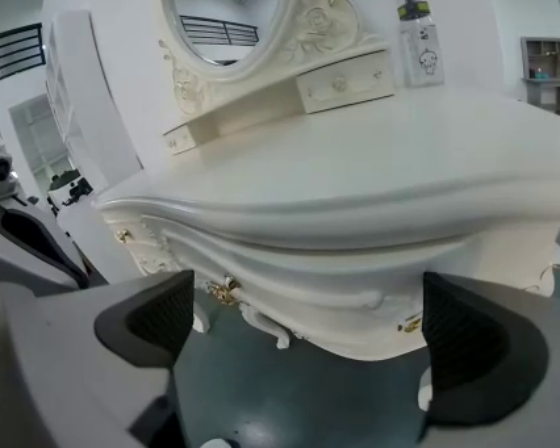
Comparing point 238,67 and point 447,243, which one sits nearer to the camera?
point 447,243

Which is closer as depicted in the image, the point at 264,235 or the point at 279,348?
the point at 264,235

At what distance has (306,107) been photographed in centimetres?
33.8

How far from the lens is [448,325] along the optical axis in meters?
0.054

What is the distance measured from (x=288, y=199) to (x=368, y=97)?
295mm

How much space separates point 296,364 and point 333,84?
0.875 m

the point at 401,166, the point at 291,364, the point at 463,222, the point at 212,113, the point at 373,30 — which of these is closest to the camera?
the point at 463,222

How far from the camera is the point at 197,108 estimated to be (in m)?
0.605

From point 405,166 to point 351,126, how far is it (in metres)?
0.065

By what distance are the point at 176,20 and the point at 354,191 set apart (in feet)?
2.766

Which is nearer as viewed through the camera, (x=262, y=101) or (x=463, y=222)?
(x=463, y=222)

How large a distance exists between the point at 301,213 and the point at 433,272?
2.64 inches

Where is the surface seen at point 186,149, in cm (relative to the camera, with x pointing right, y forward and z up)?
(-31.0, 58.9, 22.9)

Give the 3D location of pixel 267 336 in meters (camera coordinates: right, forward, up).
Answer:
(-0.060, 0.827, -0.481)

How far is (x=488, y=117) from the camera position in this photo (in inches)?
3.53

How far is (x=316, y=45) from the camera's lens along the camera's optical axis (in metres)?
0.324

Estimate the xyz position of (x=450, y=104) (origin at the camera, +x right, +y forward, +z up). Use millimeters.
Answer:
(137, 106, 91)

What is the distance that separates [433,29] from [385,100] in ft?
0.589

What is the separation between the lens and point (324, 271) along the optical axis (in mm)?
101

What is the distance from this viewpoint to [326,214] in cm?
8.9

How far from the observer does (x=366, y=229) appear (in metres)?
0.082

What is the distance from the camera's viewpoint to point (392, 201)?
75 millimetres

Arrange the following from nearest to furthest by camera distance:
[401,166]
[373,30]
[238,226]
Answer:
[401,166]
[238,226]
[373,30]
